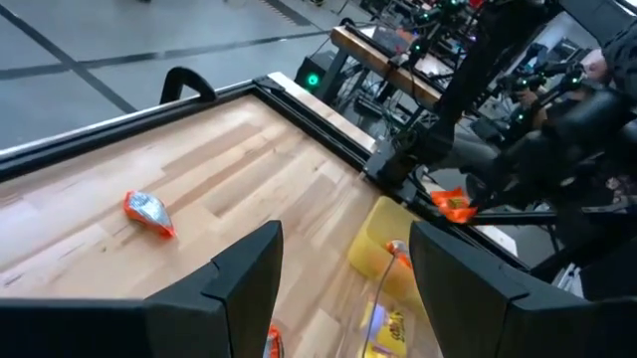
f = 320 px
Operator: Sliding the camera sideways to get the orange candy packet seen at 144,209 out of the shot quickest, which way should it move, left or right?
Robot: right
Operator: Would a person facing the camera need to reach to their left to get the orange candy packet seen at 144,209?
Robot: no
